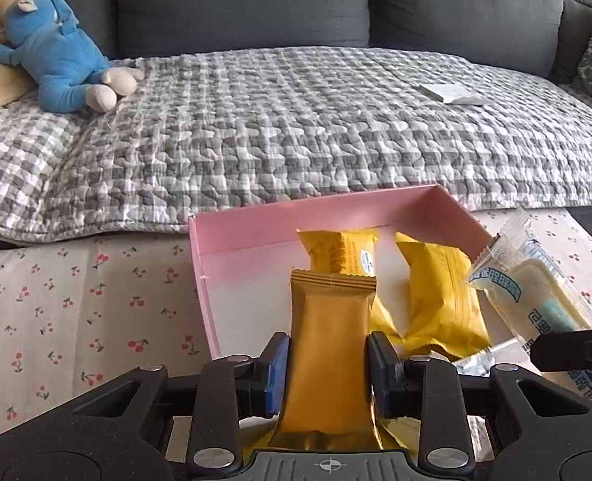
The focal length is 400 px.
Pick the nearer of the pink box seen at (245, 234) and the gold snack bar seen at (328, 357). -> gold snack bar
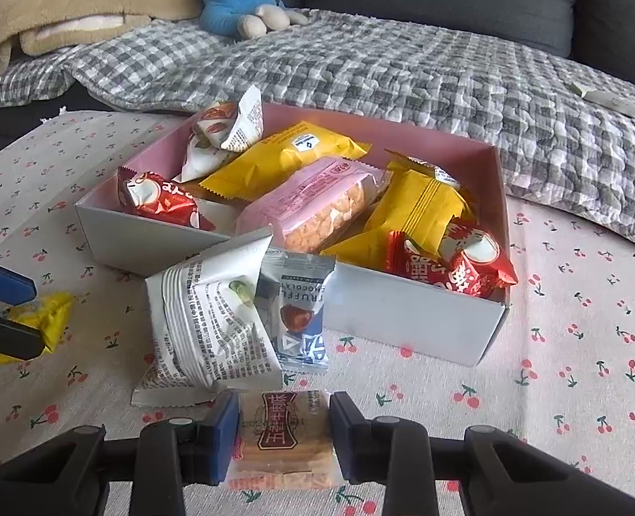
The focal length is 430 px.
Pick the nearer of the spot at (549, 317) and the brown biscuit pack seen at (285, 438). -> brown biscuit pack seen at (285, 438)
